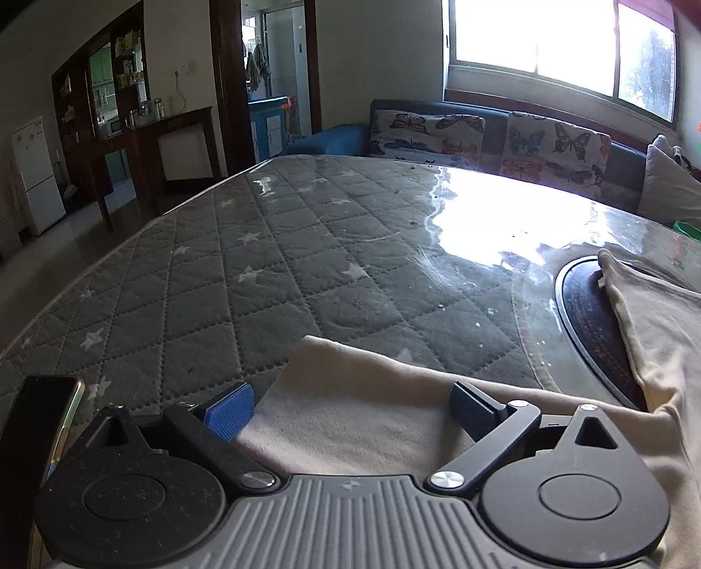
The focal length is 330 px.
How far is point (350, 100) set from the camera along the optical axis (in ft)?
5.670

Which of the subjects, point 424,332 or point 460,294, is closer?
point 424,332

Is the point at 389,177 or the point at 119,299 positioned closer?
the point at 119,299

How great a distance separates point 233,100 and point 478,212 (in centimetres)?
250.8

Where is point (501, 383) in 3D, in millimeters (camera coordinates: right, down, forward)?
(84, 43, 167)

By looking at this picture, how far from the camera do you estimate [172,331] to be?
20.7cm

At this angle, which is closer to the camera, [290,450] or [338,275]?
[290,450]

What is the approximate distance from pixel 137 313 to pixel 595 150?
1.972 m

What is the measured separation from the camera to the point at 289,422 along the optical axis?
0.148m

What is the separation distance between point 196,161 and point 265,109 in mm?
956

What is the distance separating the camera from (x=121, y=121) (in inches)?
89.83

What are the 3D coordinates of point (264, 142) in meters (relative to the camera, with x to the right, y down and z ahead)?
(-0.894, -1.681, 2.932)

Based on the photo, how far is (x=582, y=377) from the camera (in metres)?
0.166

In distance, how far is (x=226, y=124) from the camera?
82.94 inches

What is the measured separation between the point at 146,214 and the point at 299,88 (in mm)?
2307

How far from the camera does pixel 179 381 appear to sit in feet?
0.565

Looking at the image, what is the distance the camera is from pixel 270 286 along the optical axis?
0.245 metres

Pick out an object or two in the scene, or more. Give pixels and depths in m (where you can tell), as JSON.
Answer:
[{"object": "round dark inset", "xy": [591, 324], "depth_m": 0.203}, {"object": "dark phone", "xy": [39, 420]}]
